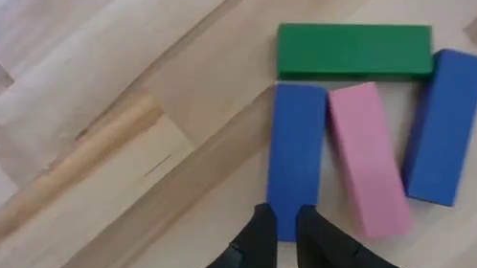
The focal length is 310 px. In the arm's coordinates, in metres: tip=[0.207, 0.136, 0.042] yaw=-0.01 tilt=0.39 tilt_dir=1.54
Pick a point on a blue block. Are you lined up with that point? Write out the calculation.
Blue block: pixel (440, 138)
Going straight down, the gripper lands at: (277, 205)
Offset right in the image ≈ 0.077 m
Offset up in the image ≈ 0.033 m
Image right, in the arm's axes = (cos(yaw), sin(yaw)) = (cos(-0.01), sin(-0.01)) = (1.000, -0.010)
Image up, in the arm's axes = (-sin(yaw), cos(yaw)) = (0.010, 1.000)
Move = offset right * image right + offset up * image up = 0.077 * (1.000, -0.010) + 0.033 * (0.010, 1.000) = (0.077, 0.032) m
Goal = tip + move = (0.207, 0.136) + (0.077, 0.032) = (0.284, 0.168) m
Distance to move = sqrt(0.077^2 + 0.032^2) = 0.083 m
Lined up (within 0.02 m)? 0.083 >= 0.02, so no
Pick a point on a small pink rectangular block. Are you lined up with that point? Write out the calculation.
Small pink rectangular block: pixel (380, 205)
Going straight down, the gripper lands at: (277, 205)
Offset right in the image ≈ 0.048 m
Offset up in the image ≈ 0.000 m
Image right, in the arm's axes = (cos(yaw), sin(yaw)) = (cos(-0.01), sin(-0.01)) = (1.000, -0.010)
Image up, in the arm's axes = (-sin(yaw), cos(yaw)) = (0.010, 1.000)
Move = offset right * image right + offset up * image up = 0.048 * (1.000, -0.010) + 0.000 * (0.010, 1.000) = (0.048, 0.000) m
Goal = tip + move = (0.207, 0.136) + (0.048, 0.000) = (0.255, 0.136) m
Distance to move = sqrt(0.048^2 + 0.000^2) = 0.048 m
Lined up (within 0.02 m)? 0.048 >= 0.02, so no
